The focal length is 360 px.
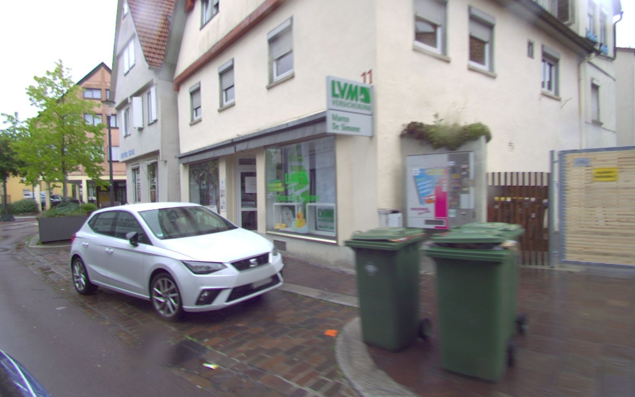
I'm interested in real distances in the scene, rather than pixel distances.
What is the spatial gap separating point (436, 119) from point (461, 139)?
1203 millimetres

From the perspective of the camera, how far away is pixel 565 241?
5793mm

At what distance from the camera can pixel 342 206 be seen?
679 centimetres

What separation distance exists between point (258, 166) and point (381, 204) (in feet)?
13.9

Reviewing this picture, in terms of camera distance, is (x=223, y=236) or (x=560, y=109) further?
(x=560, y=109)

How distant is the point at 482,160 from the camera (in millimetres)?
5741

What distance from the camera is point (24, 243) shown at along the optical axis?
13.7 metres

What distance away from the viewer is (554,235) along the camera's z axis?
231 inches

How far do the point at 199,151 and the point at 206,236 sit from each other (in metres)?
7.52

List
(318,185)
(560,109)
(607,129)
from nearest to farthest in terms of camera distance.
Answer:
(318,185), (560,109), (607,129)

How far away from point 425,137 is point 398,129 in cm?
50

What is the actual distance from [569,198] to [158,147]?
14003 mm

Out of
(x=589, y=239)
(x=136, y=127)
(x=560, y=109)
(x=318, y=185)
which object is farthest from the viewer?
(x=136, y=127)

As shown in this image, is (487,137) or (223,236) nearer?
(223,236)

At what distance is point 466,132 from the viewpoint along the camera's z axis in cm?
585

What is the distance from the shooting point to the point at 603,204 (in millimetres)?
5572

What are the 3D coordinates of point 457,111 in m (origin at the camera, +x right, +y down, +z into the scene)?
(2.86, -1.73, 7.44)

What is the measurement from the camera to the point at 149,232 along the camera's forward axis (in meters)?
4.70

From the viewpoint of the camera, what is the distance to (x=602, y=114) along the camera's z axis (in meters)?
13.2

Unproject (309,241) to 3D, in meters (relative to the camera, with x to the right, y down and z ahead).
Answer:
(-0.19, 0.90, 7.70)

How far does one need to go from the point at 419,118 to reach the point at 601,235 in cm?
333

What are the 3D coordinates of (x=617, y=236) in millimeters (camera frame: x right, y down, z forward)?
(4491, 561, 5507)

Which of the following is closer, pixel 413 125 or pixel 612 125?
pixel 413 125
